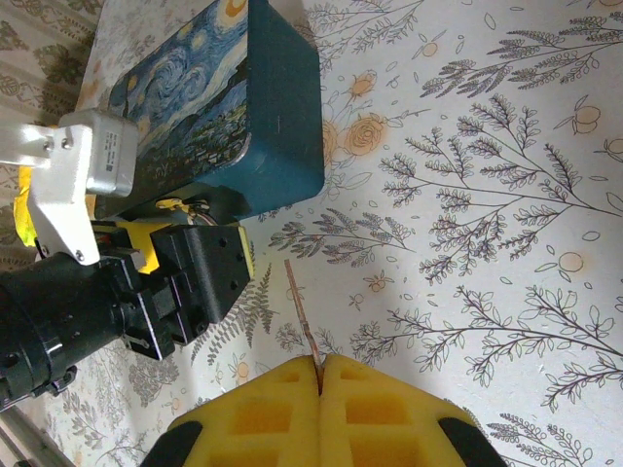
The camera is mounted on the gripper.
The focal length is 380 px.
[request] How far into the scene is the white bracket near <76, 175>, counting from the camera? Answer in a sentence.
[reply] From the viewpoint of this photo, the white bracket near <76, 175> is 17.7 centimeters away.
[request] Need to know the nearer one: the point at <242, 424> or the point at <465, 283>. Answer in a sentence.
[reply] For the point at <242, 424> versus the point at <465, 283>, closer to the camera is the point at <242, 424>.
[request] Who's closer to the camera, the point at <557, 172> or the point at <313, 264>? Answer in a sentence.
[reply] For the point at <557, 172> versus the point at <313, 264>, closer to the camera is the point at <557, 172>.
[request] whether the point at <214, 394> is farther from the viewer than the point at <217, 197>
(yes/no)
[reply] yes
